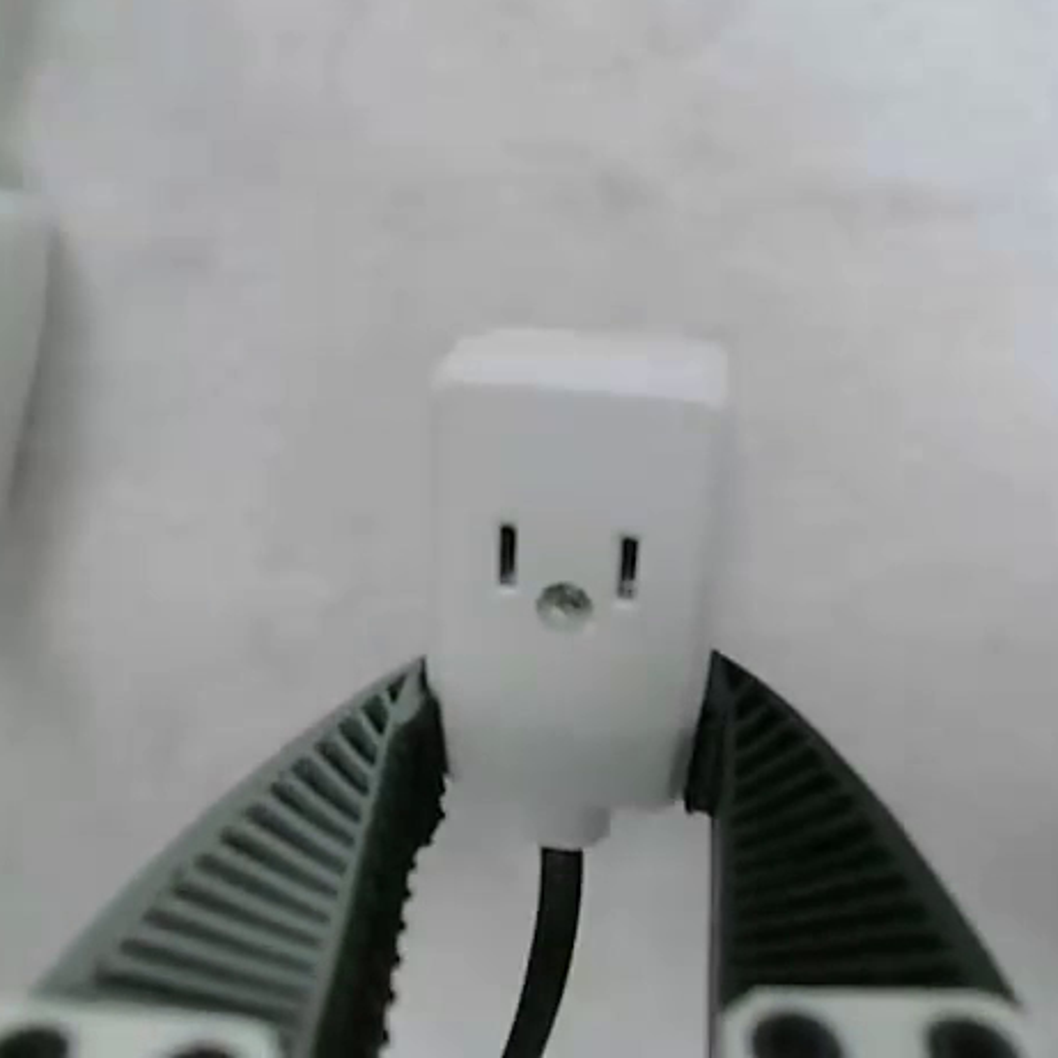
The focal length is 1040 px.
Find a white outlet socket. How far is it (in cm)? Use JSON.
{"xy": [574, 439], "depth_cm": 10.3}
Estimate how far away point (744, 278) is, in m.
0.119
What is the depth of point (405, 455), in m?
0.129
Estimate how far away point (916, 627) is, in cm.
14.3
